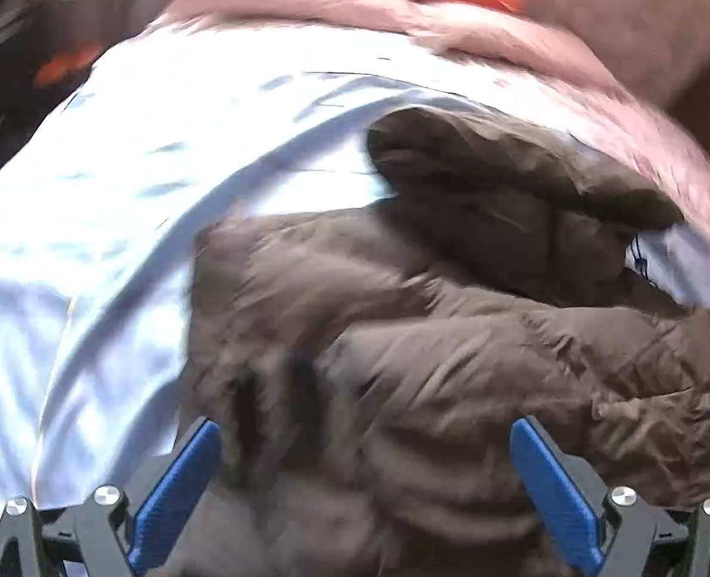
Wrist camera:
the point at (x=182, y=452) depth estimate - 8.4 centimeters
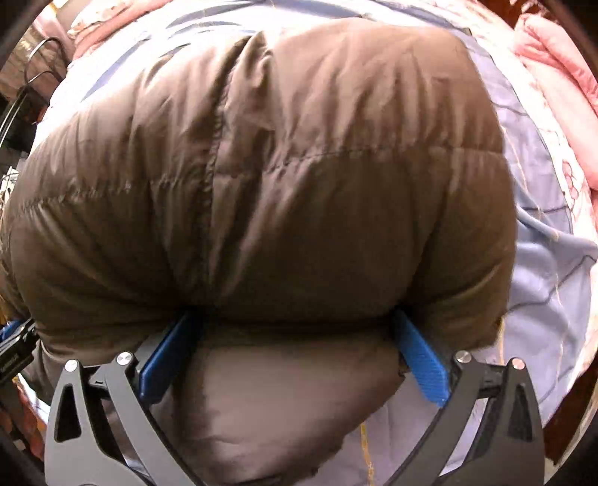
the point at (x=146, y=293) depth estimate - 9.1 centimeters
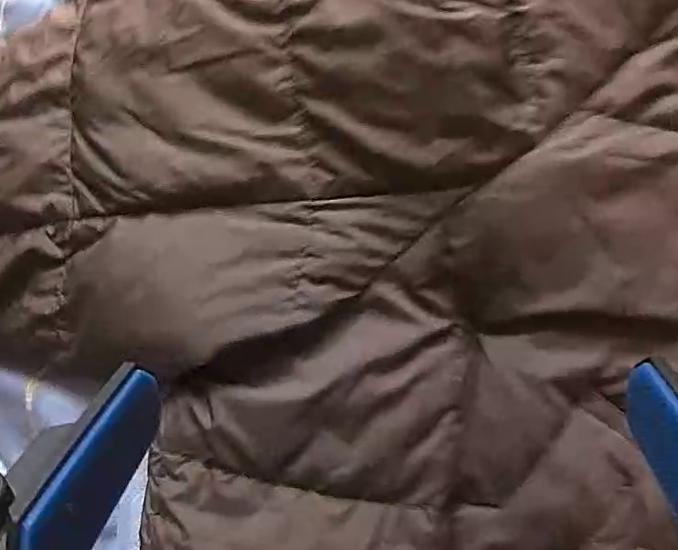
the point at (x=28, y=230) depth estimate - 24.0 centimeters
